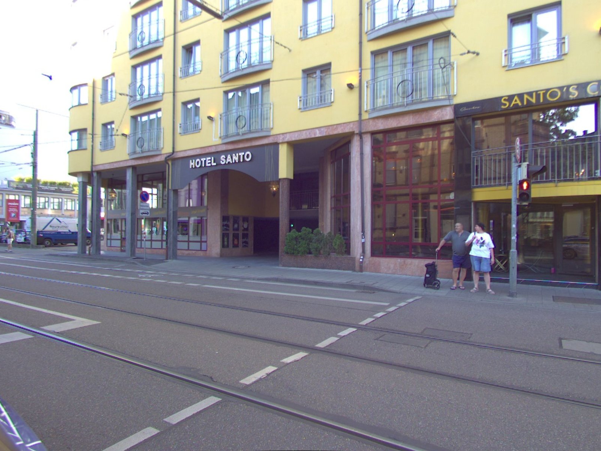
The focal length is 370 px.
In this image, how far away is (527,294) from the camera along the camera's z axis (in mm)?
9257

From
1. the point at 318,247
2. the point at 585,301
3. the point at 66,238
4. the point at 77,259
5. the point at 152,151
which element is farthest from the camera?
the point at 66,238

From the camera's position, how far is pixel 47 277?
12.5 meters

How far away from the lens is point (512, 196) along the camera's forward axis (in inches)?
412

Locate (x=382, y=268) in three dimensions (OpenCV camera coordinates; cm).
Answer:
(279, 143, 1282)

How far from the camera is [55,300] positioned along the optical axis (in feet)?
26.5

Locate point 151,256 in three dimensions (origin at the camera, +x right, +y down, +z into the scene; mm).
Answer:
(-8915, 1793, 22426)

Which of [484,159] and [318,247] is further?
[318,247]

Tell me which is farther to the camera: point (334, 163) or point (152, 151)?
point (152, 151)

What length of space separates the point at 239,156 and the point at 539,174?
445 inches

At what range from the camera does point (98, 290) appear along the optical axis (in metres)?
9.90

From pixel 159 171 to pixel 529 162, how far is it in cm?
1947

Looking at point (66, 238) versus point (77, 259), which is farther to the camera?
point (66, 238)

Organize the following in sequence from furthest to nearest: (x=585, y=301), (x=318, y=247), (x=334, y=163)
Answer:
(x=334, y=163) → (x=318, y=247) → (x=585, y=301)

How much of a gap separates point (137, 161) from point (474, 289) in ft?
57.9

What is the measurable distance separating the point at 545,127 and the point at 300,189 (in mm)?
14220

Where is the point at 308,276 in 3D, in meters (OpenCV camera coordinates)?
(0.27, 1.63, 12.26)

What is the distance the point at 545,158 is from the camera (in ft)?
35.0

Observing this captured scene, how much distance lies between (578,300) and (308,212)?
1485 cm

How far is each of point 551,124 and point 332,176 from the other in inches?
319

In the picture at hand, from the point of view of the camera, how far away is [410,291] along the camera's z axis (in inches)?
399

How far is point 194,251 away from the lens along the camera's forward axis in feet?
71.5

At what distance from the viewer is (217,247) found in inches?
822
